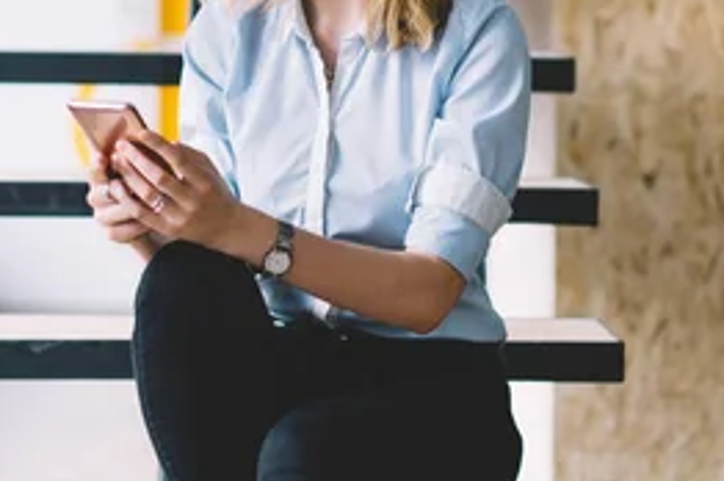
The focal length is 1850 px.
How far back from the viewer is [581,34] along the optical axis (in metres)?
2.72

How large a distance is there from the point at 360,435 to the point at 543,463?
1232 millimetres

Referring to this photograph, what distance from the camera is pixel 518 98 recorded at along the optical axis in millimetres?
1872

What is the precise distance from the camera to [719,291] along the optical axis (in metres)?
2.78

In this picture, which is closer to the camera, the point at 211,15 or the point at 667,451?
the point at 211,15

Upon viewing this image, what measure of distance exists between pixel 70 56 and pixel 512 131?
854 mm

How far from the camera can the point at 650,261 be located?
2.77 meters

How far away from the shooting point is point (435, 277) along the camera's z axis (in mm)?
1766

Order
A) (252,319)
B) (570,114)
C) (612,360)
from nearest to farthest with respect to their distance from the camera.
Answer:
(252,319) < (612,360) < (570,114)

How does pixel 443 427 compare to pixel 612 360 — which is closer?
pixel 443 427

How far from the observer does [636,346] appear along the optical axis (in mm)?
2783

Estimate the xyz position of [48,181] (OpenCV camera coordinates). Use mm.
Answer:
(-388, -74, 2299)

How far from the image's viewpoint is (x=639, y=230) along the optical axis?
276 centimetres

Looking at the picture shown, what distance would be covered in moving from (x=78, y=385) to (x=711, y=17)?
253 cm

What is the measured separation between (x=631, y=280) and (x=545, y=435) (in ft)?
0.92

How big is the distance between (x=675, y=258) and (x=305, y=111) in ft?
3.29

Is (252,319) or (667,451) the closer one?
(252,319)

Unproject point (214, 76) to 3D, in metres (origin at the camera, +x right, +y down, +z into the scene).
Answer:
(-0.16, -0.18, 1.98)

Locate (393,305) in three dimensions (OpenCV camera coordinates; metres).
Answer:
(0.03, 0.06, 1.75)

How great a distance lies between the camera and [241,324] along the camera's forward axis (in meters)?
1.76

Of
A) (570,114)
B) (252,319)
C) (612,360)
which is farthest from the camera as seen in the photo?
(570,114)

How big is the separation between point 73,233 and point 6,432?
207 centimetres

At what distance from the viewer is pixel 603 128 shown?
8.99 ft
